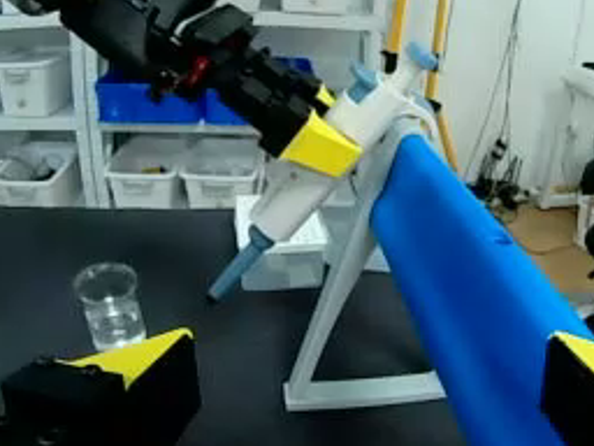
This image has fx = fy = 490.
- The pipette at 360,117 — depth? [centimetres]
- 25.9 cm
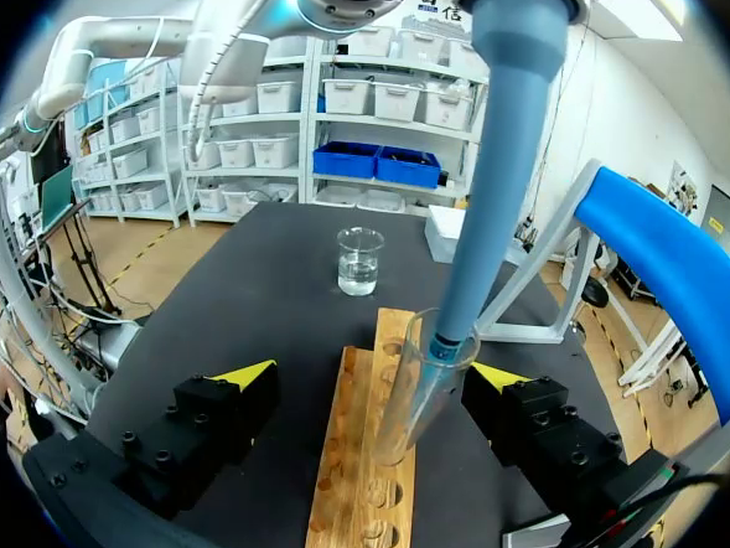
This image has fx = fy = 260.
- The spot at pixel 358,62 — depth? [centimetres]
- 123.4 cm
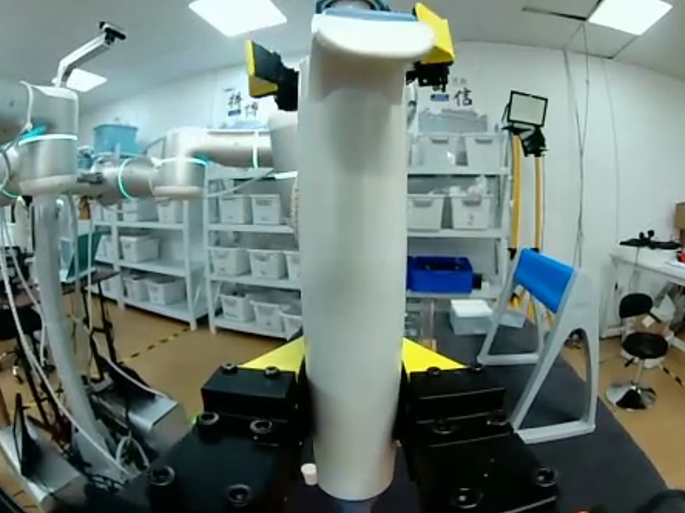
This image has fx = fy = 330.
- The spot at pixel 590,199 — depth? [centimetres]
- 222.3 cm
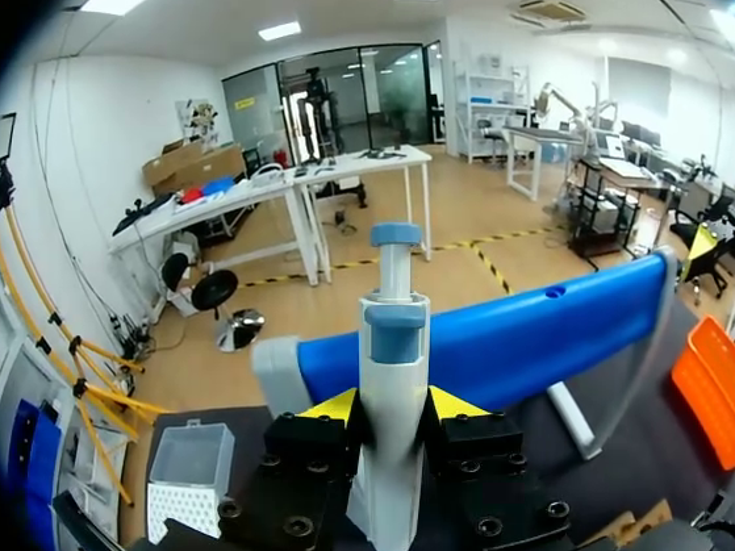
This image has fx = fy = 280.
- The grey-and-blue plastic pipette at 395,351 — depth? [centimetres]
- 9.3 cm
